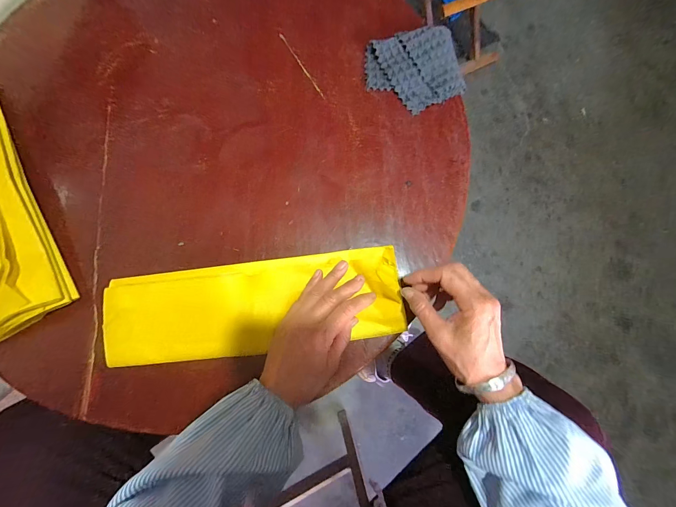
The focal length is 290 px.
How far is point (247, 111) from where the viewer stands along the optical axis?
1.417 feet

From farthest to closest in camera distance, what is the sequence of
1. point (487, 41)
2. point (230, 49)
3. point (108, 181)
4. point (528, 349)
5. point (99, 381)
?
point (487, 41), point (528, 349), point (230, 49), point (108, 181), point (99, 381)

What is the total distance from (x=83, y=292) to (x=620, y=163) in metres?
1.459

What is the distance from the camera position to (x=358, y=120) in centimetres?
42.5

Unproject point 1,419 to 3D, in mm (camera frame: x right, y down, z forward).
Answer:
(-396, 195, 347)

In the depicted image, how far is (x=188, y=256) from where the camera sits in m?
0.382

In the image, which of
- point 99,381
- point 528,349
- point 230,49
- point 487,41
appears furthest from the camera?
point 487,41

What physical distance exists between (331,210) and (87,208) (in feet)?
1.060

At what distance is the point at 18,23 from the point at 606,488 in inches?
35.94

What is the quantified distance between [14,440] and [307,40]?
0.642 meters

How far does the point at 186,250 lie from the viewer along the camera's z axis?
38.4 centimetres

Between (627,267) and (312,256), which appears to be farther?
(627,267)

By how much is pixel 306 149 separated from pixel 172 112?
0.672 feet

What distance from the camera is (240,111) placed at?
432 mm

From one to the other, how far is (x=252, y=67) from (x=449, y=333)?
457 millimetres

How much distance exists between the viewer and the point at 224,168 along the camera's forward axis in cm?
41.4

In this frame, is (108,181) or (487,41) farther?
(487,41)

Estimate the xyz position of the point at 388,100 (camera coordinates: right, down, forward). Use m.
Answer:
(0.073, -0.223, 0.428)

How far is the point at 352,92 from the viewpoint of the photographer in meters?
0.433

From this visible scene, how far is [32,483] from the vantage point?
0.328 meters

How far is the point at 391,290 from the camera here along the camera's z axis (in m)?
0.353

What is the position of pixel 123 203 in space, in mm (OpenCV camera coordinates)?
(-290, -68, 397)
